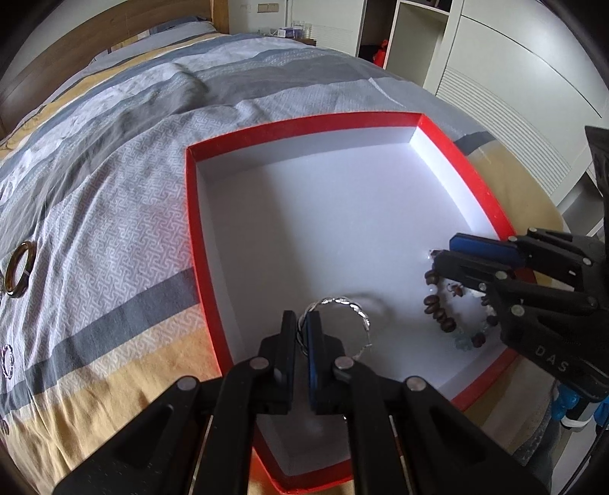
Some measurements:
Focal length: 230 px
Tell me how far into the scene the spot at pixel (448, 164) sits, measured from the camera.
16.5 centimetres

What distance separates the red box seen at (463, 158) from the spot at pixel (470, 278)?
10.7 centimetres

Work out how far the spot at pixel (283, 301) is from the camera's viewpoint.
12.7 centimetres

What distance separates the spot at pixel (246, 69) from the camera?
30.9 centimetres

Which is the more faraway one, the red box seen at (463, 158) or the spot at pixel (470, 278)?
The red box seen at (463, 158)

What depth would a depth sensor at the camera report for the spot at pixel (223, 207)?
15.1 centimetres

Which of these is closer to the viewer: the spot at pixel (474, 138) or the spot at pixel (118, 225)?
The spot at pixel (118, 225)

